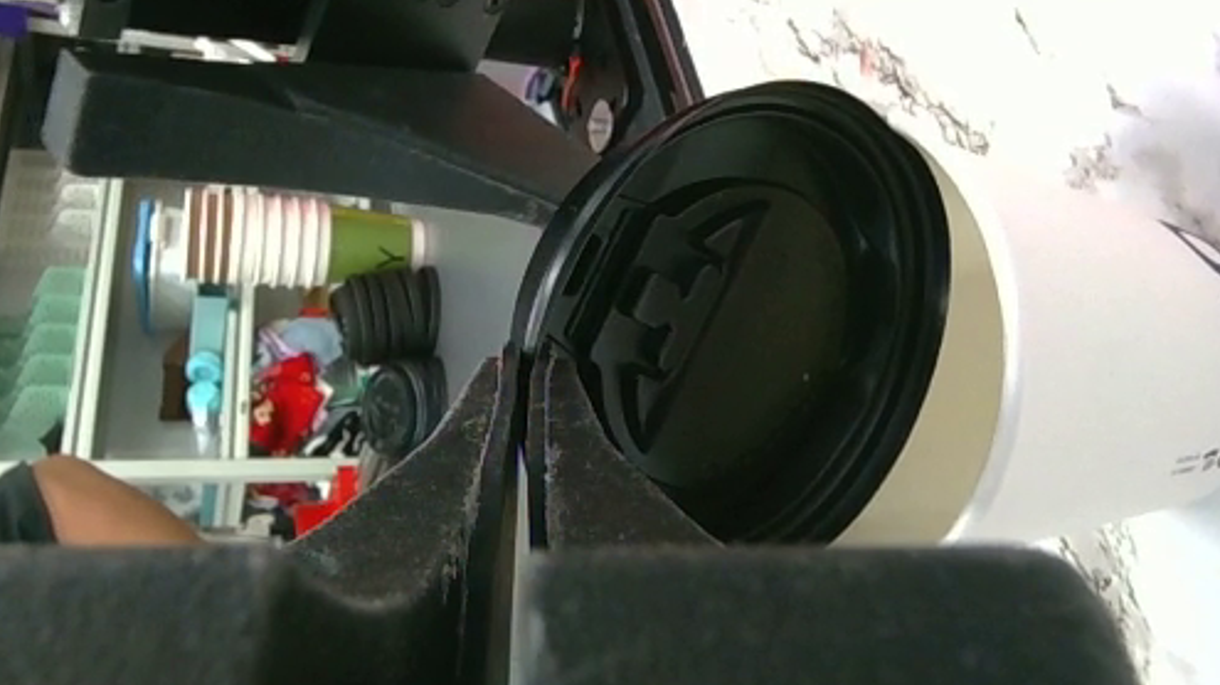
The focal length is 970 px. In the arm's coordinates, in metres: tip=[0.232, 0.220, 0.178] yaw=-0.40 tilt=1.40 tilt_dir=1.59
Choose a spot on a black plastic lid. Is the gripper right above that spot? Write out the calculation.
Black plastic lid: at (738, 279)
Going straight down, the gripper lands at: (841, 388)
Gap right in the picture: about -0.001 m
Gap up in the picture: about 0.018 m
Picture right, in the arm's axes = (cos(yaw), sin(yaw)) = (cos(-0.40), sin(-0.40)) = (0.921, -0.389)
Picture up, in the arm's axes = (-sin(yaw), cos(yaw)) = (0.389, 0.921)
Move = gap right * picture right + gap up * picture up = -0.001 * (0.921, -0.389) + 0.018 * (0.389, 0.921) = (0.006, 0.017) m
New position = tip + move = (0.232, 0.220) + (0.006, 0.017) = (0.238, 0.237) m
Length of the move = sqrt(0.006^2 + 0.017^2) = 0.018 m
Lined up (within 0.02 m)? 0.018 < 0.02, so yes
